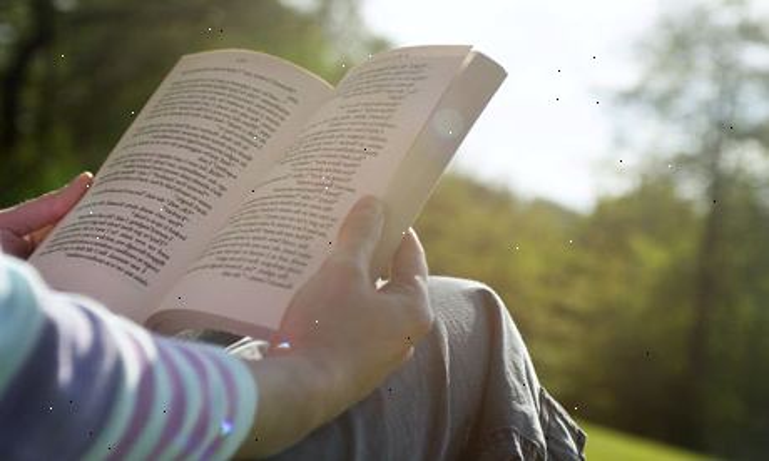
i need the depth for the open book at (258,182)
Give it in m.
In this image, the depth of the open book at (258,182) is roughly 0.857 meters.
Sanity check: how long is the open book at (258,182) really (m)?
The estimate for the length of the open book at (258,182) is 0.240 meters.
